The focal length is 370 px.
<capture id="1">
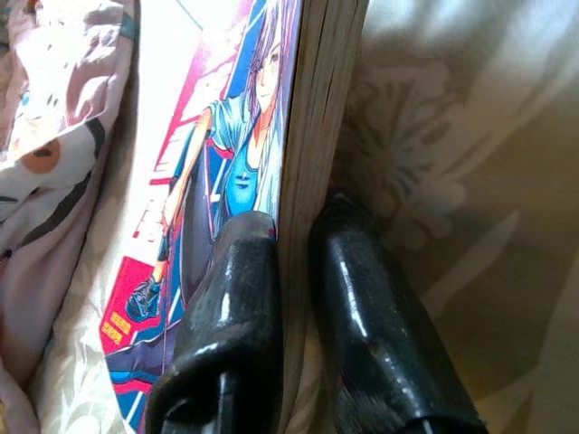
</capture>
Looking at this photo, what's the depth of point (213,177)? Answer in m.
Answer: 0.149 m
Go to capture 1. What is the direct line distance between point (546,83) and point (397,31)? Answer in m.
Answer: 0.044 m
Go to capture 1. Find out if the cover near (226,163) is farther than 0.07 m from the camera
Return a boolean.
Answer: True
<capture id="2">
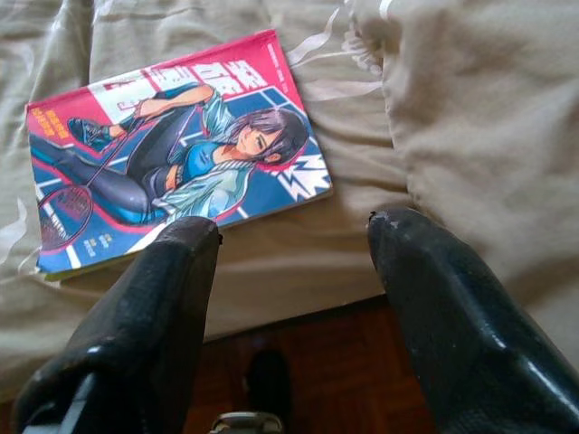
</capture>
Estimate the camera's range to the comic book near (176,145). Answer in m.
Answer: 0.259 m
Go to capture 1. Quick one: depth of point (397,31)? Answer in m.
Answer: 0.104 m
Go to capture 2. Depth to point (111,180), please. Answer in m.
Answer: 0.257 m
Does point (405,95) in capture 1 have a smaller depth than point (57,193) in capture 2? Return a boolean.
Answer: True
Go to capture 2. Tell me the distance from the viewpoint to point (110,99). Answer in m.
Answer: 0.273 m
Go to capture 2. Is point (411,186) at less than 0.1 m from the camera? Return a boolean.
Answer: False
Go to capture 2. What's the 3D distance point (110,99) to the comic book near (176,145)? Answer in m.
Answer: 0.068 m
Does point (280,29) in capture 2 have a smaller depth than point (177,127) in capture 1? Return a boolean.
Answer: False
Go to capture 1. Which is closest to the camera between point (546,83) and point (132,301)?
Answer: Point (546,83)
